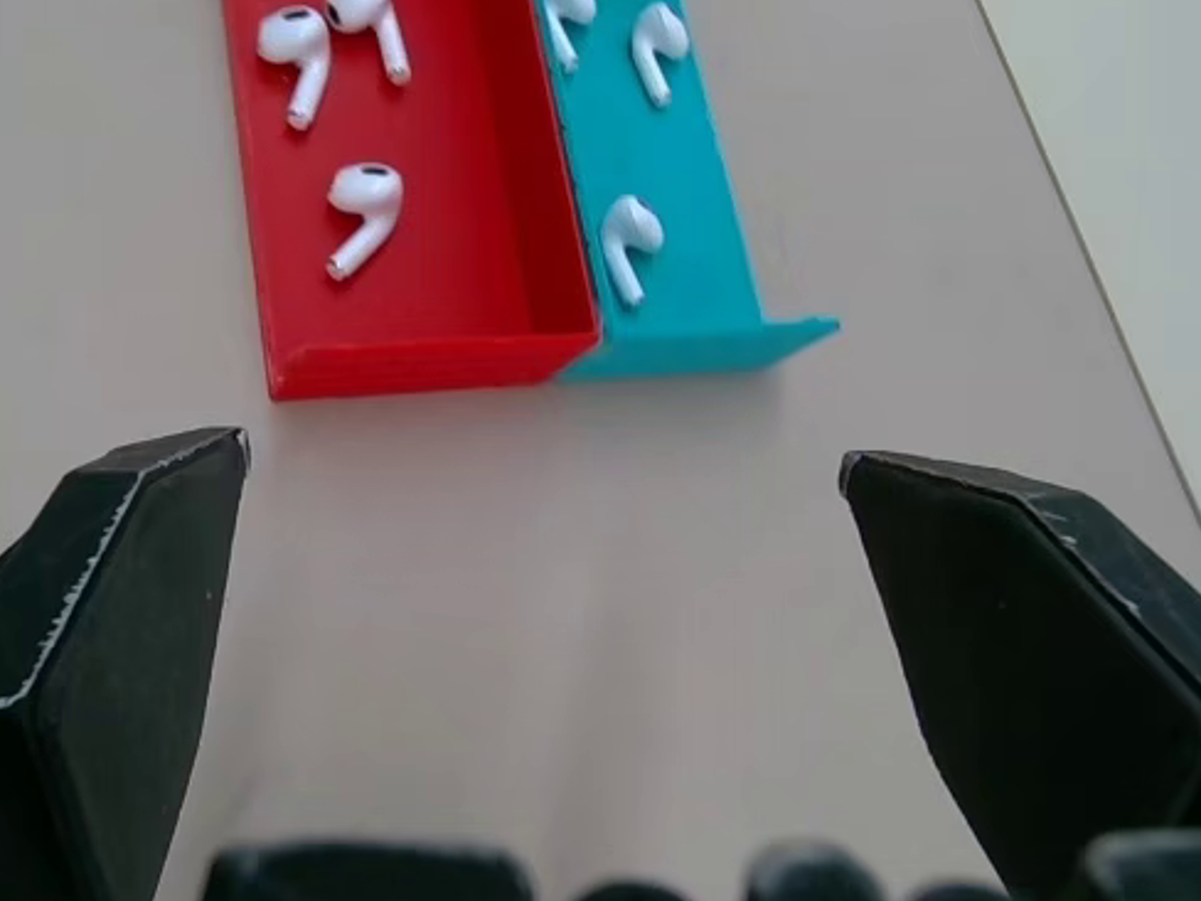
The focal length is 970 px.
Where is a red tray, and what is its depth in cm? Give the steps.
Position in the image: (476, 299)
Edge pixels: (239, 120), (544, 81)
Size in the image = √((544 - 239)² + (120 - 81)²) = 307 px
Actual size ≈ 8.0 cm
Depth = focal length · actual size / size in the image = 970 · 8.0 / 307 = 25.3 cm
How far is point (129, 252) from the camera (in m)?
0.232
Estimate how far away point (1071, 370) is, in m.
0.346
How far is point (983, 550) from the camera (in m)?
0.077
